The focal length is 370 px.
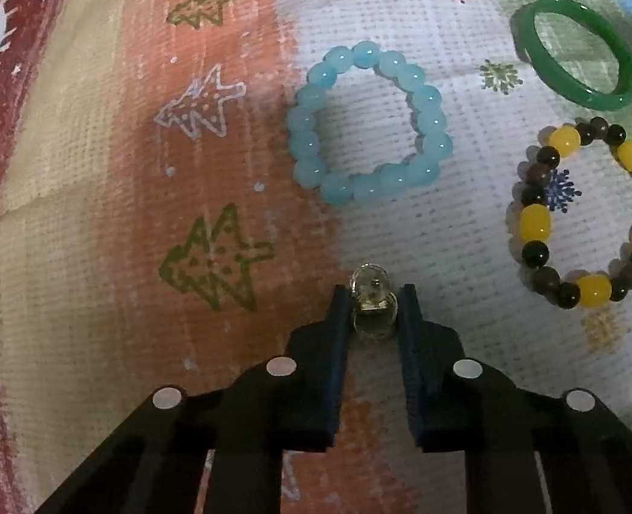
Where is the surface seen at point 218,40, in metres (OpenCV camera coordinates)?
(-0.050, -0.100, 0.151)

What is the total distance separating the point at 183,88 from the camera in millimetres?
147

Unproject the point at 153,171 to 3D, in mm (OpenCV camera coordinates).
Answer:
(-68, -33, 140)

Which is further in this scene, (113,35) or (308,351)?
(113,35)

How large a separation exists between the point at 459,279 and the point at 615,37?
0.174m

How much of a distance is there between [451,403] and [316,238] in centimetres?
7.2

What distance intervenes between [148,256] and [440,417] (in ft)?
0.372

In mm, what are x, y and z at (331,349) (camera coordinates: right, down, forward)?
(3, 23, 92)

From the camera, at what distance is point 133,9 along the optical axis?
0.551 feet

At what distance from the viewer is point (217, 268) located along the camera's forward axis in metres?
0.128

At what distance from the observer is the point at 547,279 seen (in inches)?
4.28

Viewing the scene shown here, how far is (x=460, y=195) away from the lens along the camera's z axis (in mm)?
124

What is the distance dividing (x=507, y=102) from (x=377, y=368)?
118 millimetres

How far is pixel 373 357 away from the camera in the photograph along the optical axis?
0.115m

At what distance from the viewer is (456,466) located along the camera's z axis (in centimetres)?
10.2

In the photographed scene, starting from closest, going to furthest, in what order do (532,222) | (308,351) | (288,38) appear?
(308,351), (532,222), (288,38)

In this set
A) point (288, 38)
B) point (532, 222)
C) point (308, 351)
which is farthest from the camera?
point (288, 38)

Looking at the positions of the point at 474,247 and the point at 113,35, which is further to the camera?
the point at 113,35

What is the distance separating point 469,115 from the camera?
0.130m

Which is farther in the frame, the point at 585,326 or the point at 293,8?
the point at 293,8

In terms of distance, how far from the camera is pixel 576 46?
0.132 m

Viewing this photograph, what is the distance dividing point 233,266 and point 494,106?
0.394 ft

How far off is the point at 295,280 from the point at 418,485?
80 mm
